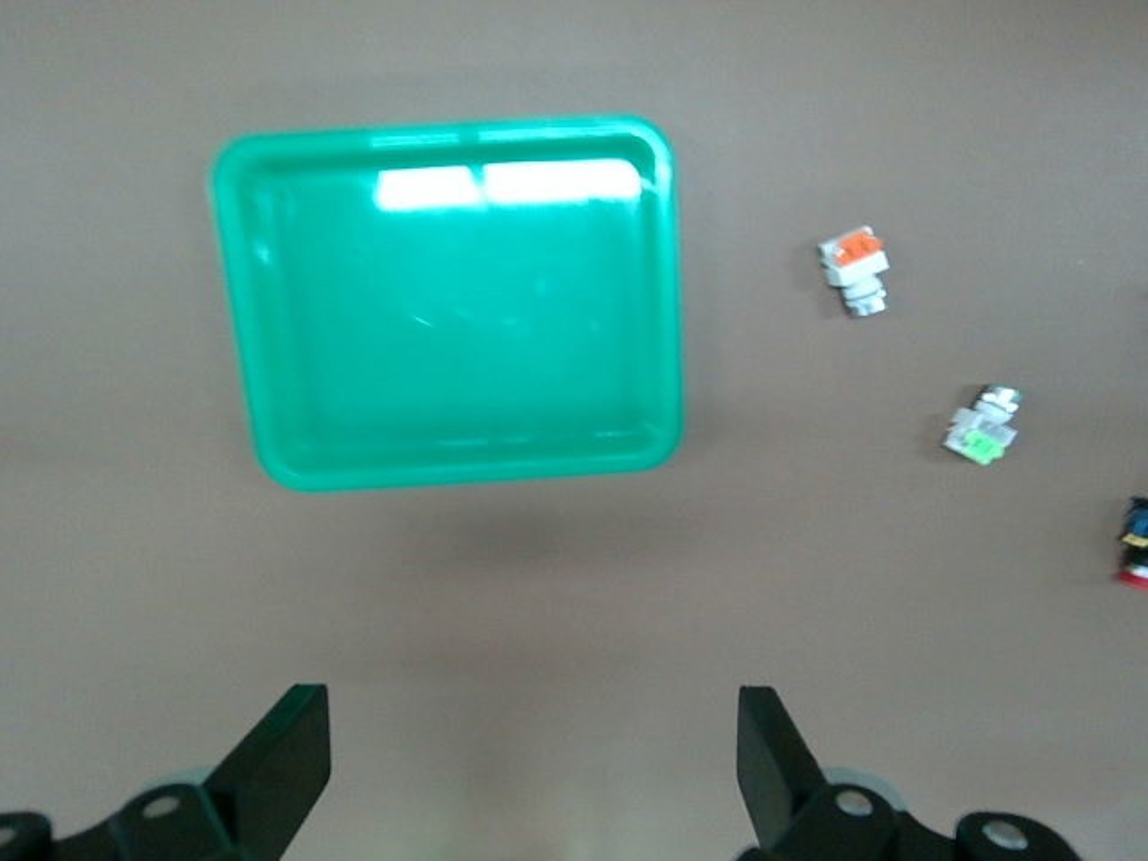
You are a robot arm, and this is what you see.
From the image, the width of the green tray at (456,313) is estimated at 13 inches.
